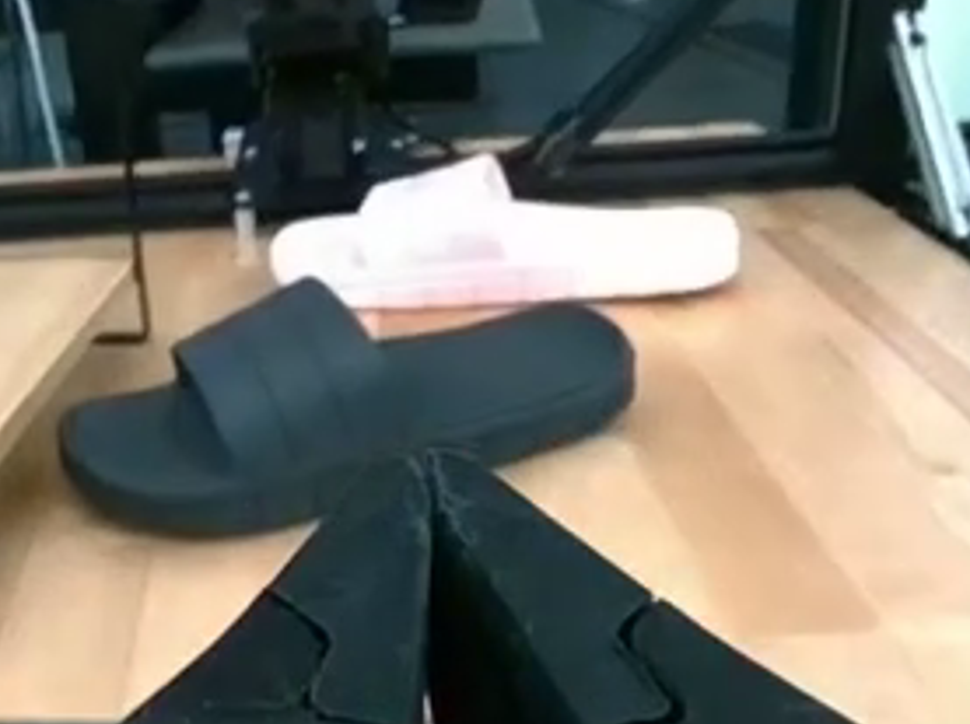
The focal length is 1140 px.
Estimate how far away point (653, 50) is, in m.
0.721
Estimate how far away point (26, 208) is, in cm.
77.5
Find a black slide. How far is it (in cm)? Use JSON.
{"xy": [344, 407], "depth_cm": 41.7}
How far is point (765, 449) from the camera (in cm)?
45.5
